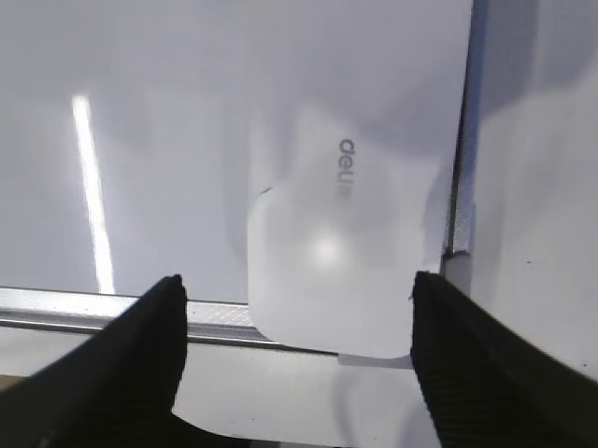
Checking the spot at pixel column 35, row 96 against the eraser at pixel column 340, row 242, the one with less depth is the eraser at pixel column 340, row 242.
